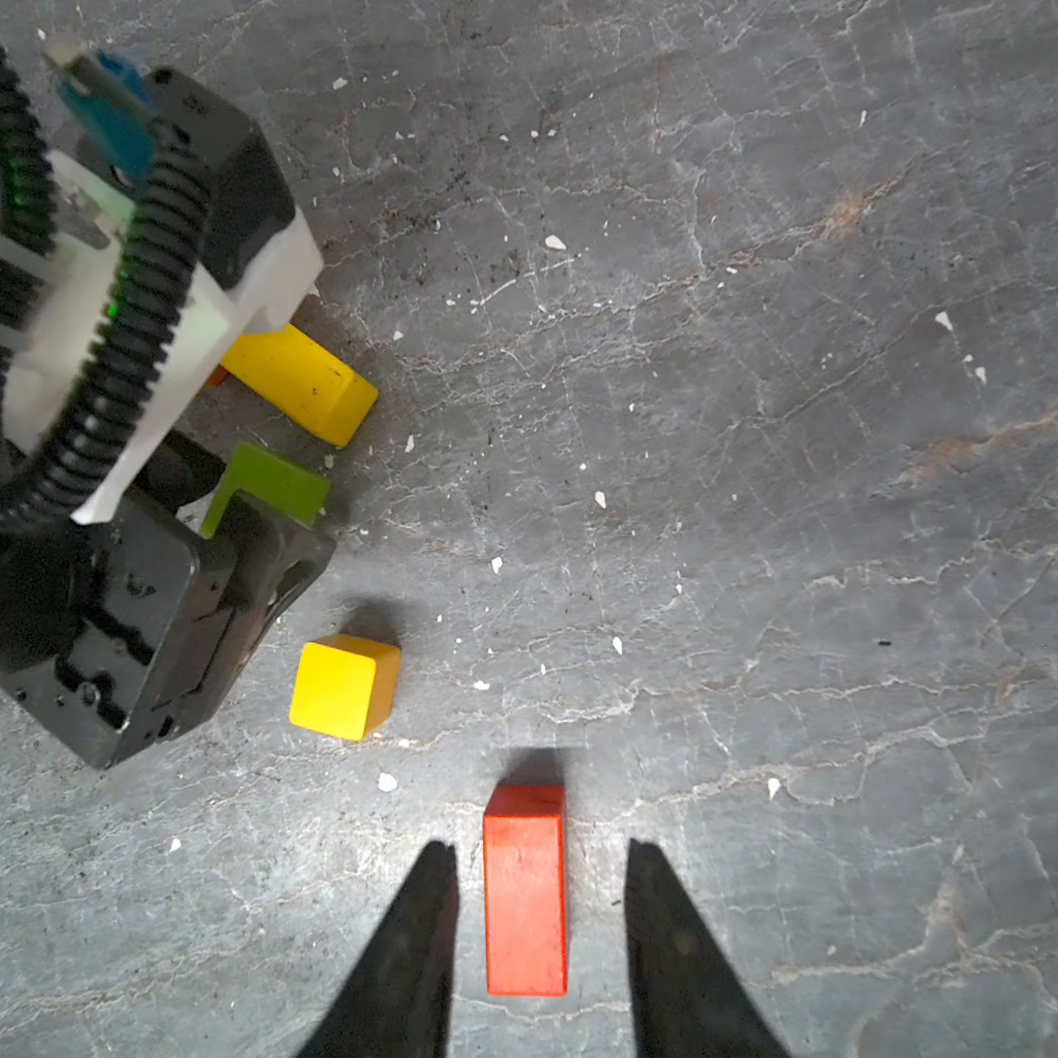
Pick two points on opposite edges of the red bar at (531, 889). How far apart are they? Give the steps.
Real size ≈ 3.0 cm
Edges: (484, 891), (566, 889)
Size in pixels = √((566 - 484)² + (891 - 889)²) = 82 px
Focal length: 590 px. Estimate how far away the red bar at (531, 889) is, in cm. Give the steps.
Distance = focal length · real size / size in pixels = 590 · 3.0 / 82 = 21.6 cm
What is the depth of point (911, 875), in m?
0.230
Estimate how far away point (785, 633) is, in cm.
23.8
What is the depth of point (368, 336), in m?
0.261
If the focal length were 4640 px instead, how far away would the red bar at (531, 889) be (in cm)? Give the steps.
Distance = focal length · real size / size in pixels = 4640 · 3.0 / 82 = 169.8 cm
